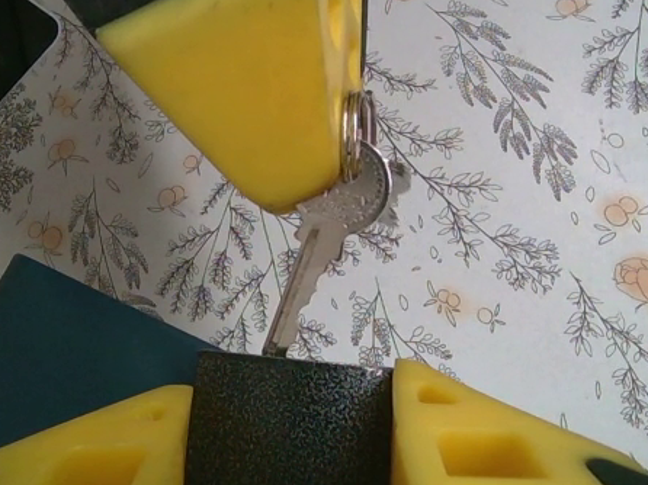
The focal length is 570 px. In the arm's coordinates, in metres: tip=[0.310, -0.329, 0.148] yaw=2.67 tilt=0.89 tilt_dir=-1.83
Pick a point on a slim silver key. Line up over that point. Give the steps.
Slim silver key: at (313, 262)
Where the gripper would land: (284, 403)
Offset right in the image: about 0.006 m
Offset up in the image: about 0.023 m
Image right, in the arm's axes = (cos(yaw), sin(yaw)) = (cos(2.67), sin(2.67)) = (-0.891, 0.454)
Image up, in the arm's axes = (-sin(yaw), cos(yaw)) = (-0.454, -0.891)
Move = offset right * image right + offset up * image up = 0.006 * (-0.891, 0.454) + 0.023 * (-0.454, -0.891) = (-0.016, -0.018) m
Target = tip + move = (0.310, -0.329) + (-0.016, -0.018) = (0.294, -0.347) m
Distance to move = sqrt((-0.016)^2 + (-0.018)^2) = 0.024 m
Lined up before moving (within 0.02 m)? 0.024 >= 0.02, so no
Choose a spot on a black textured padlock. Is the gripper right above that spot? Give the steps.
Black textured padlock: at (291, 449)
Where the gripper would land: (284, 403)
Offset right in the image: about 0.003 m
Offset up in the image: about -0.006 m
Image right, in the arm's axes = (cos(yaw), sin(yaw)) = (cos(2.67), sin(2.67)) = (-0.891, 0.454)
Image up, in the arm's axes = (-sin(yaw), cos(yaw)) = (-0.454, -0.891)
Move = offset right * image right + offset up * image up = 0.003 * (-0.891, 0.454) + (-0.006) * (-0.454, -0.891) = (0.000, 0.007) m
Target = tip + move = (0.310, -0.329) + (0.000, 0.007) = (0.310, -0.322) m
Distance to move = sqrt(0.000^2 + 0.007^2) = 0.007 m
Lined up (within 0.02 m)? 0.007 < 0.02, so yes
